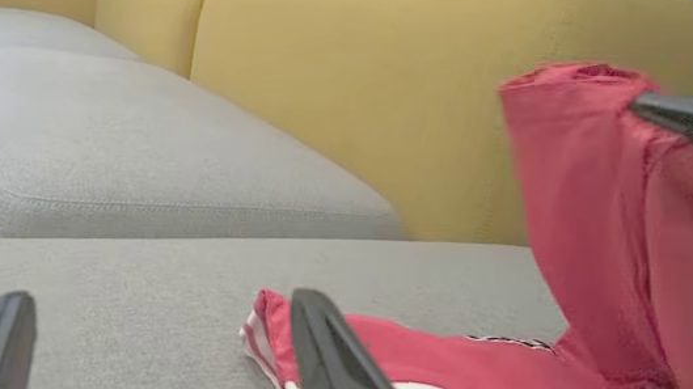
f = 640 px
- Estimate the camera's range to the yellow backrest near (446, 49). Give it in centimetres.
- The yellow backrest near (446, 49) has a depth from the camera of 93.3 cm.
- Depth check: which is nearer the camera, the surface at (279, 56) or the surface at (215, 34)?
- When the surface at (279, 56) and the surface at (215, 34) are compared by distance to the camera, the closer is the surface at (279, 56).
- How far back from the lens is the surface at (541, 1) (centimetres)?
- From the viewpoint of this photo, the surface at (541, 1) is 84.9 cm away.
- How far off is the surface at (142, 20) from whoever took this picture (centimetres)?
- The distance from the camera to the surface at (142, 20) is 206.0 cm.
